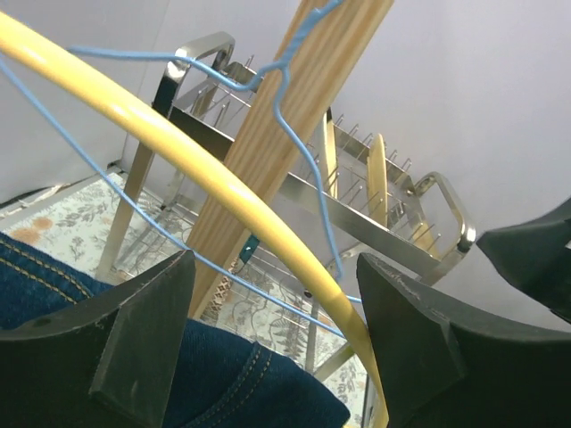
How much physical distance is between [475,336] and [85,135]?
773mm

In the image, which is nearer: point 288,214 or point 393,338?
point 393,338

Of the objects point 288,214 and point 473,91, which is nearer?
point 473,91

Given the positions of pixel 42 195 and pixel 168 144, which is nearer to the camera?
pixel 168 144

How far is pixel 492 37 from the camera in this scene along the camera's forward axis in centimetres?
49.8

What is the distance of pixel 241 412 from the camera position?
0.14 m

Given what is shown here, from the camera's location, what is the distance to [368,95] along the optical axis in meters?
0.59

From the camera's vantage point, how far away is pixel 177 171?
0.73 m

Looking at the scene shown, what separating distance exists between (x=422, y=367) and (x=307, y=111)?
174 millimetres

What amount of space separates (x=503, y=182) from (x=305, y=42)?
525 millimetres

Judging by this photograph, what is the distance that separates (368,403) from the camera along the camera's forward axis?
0.68 meters

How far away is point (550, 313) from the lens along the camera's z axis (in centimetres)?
68.1

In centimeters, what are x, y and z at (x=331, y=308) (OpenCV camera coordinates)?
(1.8, 3.0, 11.7)

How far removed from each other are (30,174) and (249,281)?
0.46 metres

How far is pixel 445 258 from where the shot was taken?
1.370 feet

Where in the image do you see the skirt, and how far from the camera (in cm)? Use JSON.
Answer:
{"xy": [223, 374], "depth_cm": 14.2}

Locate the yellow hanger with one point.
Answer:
(178, 147)

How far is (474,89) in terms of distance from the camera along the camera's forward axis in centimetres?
53.5

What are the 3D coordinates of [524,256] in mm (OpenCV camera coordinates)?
(188, 30, 264)
